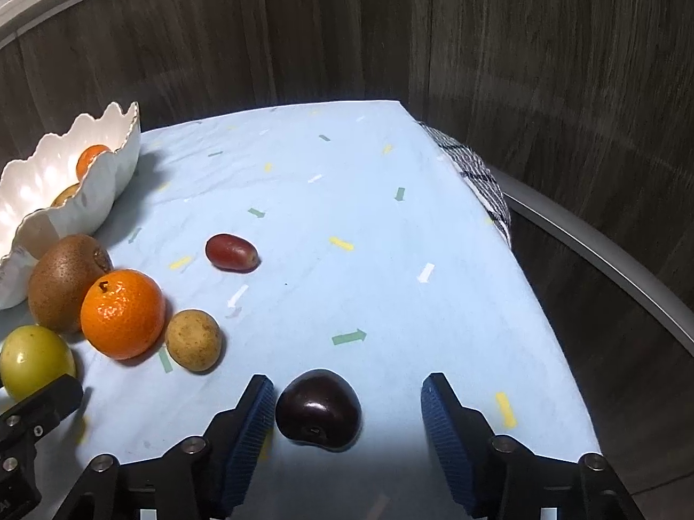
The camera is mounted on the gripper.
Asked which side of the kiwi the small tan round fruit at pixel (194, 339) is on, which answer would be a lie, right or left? left
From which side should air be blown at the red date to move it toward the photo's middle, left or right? left
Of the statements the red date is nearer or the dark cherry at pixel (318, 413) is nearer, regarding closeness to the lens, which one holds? the dark cherry is nearer
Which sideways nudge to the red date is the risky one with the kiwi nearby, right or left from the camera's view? left
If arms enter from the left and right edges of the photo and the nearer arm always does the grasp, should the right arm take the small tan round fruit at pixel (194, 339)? no
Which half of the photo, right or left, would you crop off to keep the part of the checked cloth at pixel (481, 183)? left
